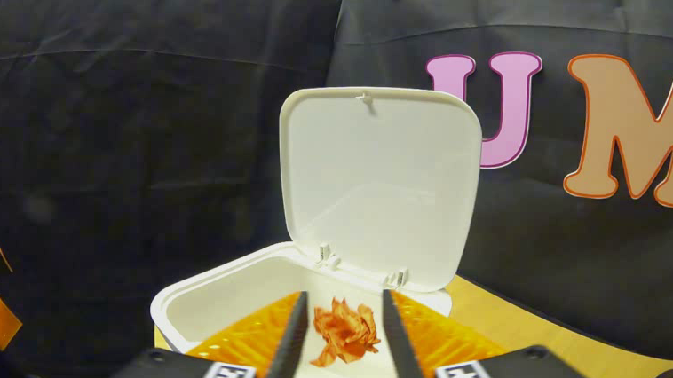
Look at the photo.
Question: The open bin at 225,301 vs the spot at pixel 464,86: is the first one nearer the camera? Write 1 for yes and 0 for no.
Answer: 1

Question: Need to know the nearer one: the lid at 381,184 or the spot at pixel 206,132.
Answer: lid at 381,184

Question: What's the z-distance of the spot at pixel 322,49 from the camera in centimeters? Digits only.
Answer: 100.2

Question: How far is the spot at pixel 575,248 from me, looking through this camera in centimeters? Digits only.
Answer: 42.5

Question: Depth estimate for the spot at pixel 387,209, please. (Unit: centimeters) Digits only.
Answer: 24.8

